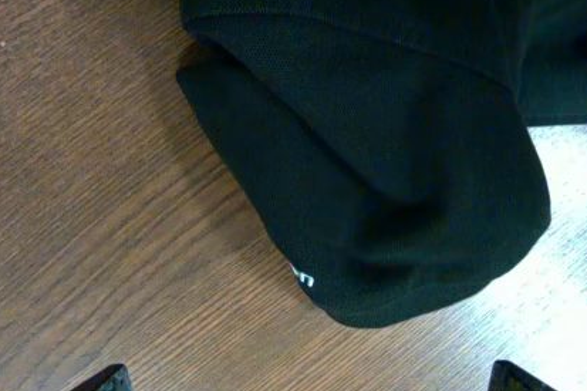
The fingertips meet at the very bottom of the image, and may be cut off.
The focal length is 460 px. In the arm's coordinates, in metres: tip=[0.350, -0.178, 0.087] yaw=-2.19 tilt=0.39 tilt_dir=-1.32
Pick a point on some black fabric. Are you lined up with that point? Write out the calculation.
Black fabric: pixel (371, 90)
Spot straight below the gripper: (250, 268)
Error right in the image ≈ 0.036 m
Error up in the image ≈ 0.067 m
Image right, in the arm's axes = (cos(yaw), sin(yaw)) = (cos(-2.19), sin(-2.19)) = (-0.580, -0.814)
Image up, in the arm's axes = (-sin(yaw), cos(yaw)) = (0.814, -0.580)
Move = error right * image right + error up * image up = 0.036 * (-0.580, -0.814) + 0.067 * (0.814, -0.580) = (0.034, -0.068) m
Target = tip + move = (0.350, -0.178) + (0.034, -0.068) = (0.384, -0.246) m
Distance to move = sqrt(0.034^2 + (-0.068)^2) = 0.076 m
Lined up (within 0.02 m)? 0.076 >= 0.02, so no
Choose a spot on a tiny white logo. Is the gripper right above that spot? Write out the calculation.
Tiny white logo: pixel (307, 280)
Spot straight below the gripper: (250, 268)
Error right in the image ≈ 0.019 m
Error up in the image ≈ 0.000 m
Image right, in the arm's axes = (cos(yaw), sin(yaw)) = (cos(-2.19), sin(-2.19)) = (-0.580, -0.814)
Image up, in the arm's axes = (-sin(yaw), cos(yaw)) = (0.814, -0.580)
Move = error right * image right + error up * image up = 0.019 * (-0.580, -0.814) + 0.000 * (0.814, -0.580) = (-0.011, -0.015) m
Target = tip + move = (0.350, -0.178) + (-0.011, -0.015) = (0.339, -0.193) m
Distance to move = sqrt((-0.011)^2 + (-0.015)^2) = 0.019 m
Lined up (within 0.02 m)? 0.019 < 0.02, so yes
